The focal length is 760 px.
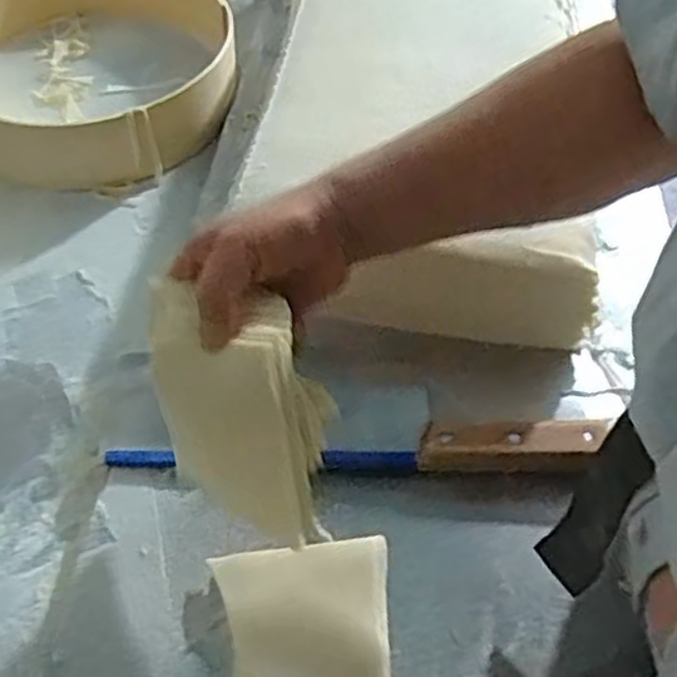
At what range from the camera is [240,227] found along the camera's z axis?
0.387m

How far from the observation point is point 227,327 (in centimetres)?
38.1

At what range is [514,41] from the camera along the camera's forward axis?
680mm

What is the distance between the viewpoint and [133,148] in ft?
2.115

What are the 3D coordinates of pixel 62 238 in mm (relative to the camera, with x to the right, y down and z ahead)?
(-239, -86, 628)

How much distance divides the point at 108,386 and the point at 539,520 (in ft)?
0.976

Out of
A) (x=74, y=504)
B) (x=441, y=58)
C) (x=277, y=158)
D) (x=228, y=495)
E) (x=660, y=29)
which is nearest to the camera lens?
(x=660, y=29)

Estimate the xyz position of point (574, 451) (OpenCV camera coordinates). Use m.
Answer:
(0.141, 0.066, 0.500)

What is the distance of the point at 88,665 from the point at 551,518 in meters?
0.281

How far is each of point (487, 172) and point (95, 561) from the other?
319 mm

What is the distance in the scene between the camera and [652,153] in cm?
41.2

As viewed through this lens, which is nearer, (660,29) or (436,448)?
(660,29)

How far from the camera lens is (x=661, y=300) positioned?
11.32 inches

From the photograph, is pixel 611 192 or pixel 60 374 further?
pixel 60 374

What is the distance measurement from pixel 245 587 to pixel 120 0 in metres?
0.647

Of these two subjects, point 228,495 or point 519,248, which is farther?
point 519,248

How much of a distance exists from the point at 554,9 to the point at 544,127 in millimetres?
348

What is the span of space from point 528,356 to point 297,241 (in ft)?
0.809

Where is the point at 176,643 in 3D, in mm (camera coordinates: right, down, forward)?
(-92, 168, 439)

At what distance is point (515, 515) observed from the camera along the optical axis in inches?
19.52

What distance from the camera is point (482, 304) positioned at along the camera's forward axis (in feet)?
1.819

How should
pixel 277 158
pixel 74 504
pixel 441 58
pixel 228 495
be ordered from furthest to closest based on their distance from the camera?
pixel 441 58 > pixel 277 158 > pixel 74 504 > pixel 228 495

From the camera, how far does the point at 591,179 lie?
419 mm
